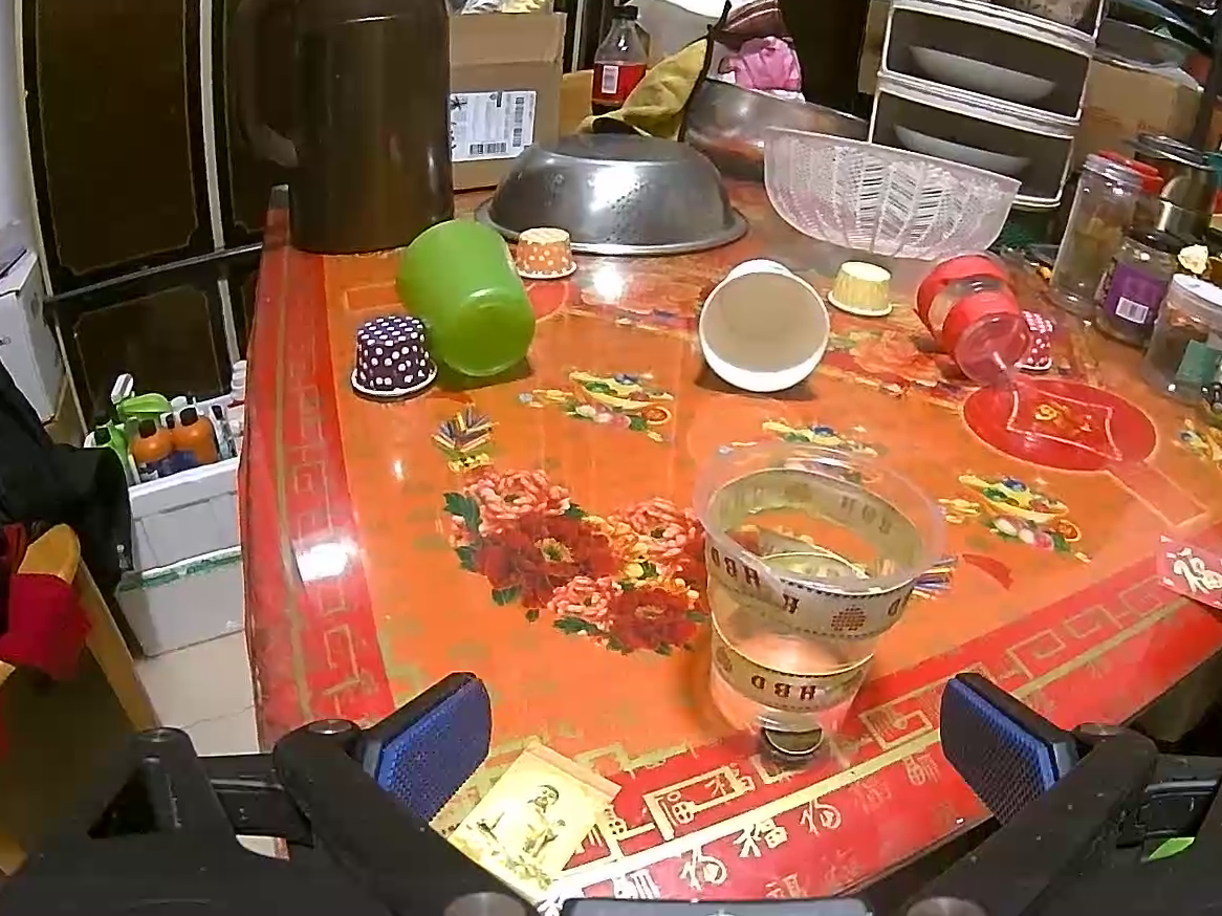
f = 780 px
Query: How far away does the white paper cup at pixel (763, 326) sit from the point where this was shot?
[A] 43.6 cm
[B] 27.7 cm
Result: [A] 43.6 cm
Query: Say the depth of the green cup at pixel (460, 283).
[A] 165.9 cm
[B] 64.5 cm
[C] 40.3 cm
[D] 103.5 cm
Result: [C] 40.3 cm
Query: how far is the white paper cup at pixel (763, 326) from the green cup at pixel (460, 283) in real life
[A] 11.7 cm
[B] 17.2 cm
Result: [B] 17.2 cm
